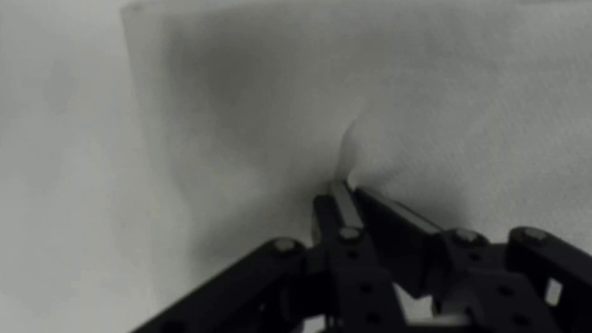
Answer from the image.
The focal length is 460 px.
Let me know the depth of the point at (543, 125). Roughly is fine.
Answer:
~16 centimetres
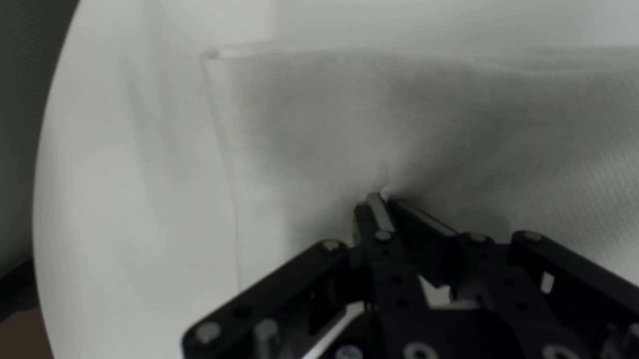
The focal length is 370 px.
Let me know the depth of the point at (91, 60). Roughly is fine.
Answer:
~22 centimetres
